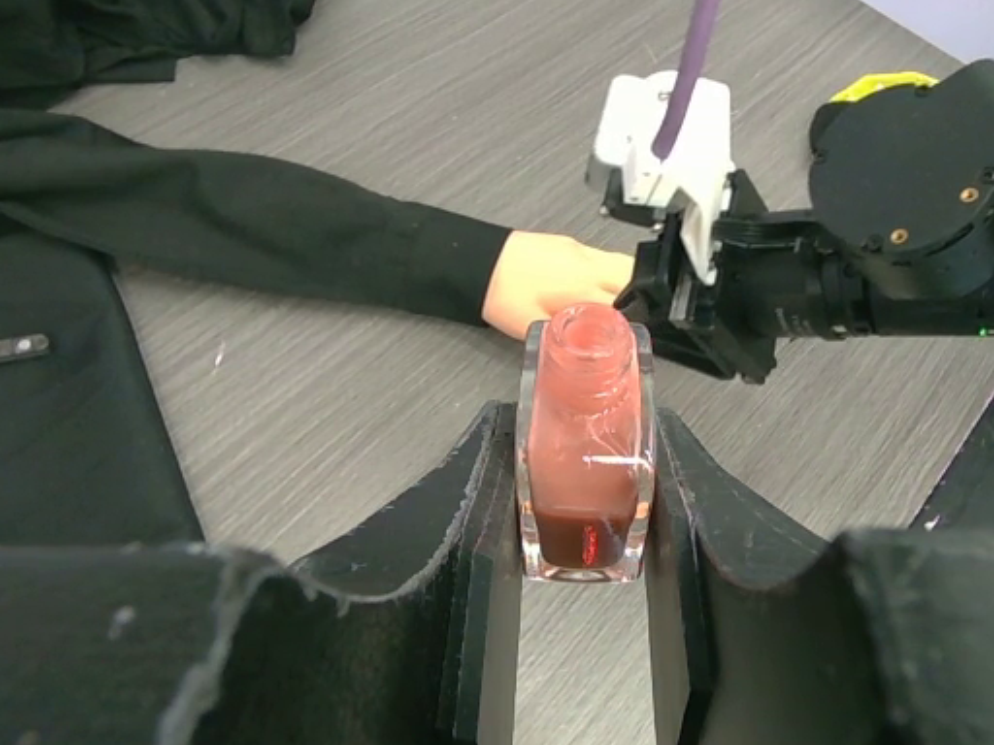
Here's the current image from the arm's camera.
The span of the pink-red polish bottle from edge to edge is 1.9cm.
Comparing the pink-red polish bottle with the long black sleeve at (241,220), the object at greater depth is the long black sleeve.
